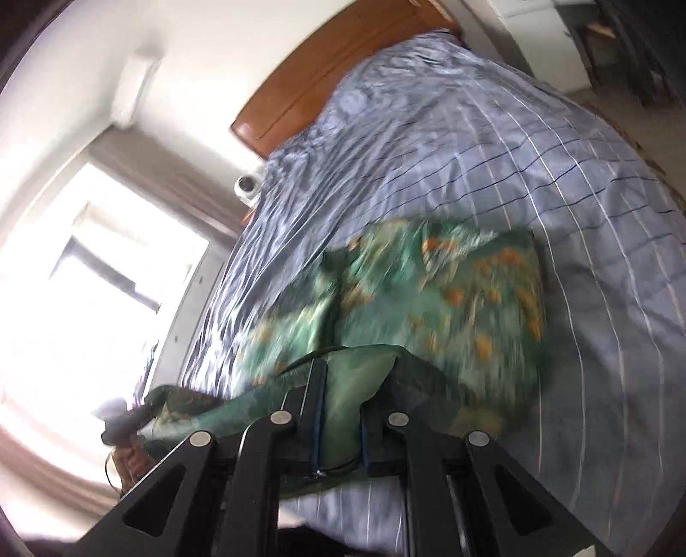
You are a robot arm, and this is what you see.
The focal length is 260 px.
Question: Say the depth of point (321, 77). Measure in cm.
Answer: Approximately 123 cm

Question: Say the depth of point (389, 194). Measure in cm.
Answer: Approximately 54 cm

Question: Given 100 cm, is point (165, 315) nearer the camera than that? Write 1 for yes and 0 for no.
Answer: 0

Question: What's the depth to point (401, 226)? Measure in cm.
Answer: Approximately 41 cm

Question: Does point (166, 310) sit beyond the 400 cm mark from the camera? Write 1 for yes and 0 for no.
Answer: 0

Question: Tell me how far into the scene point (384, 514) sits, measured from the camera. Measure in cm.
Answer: Approximately 20 cm

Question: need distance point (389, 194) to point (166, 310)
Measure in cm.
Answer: Approximately 288 cm

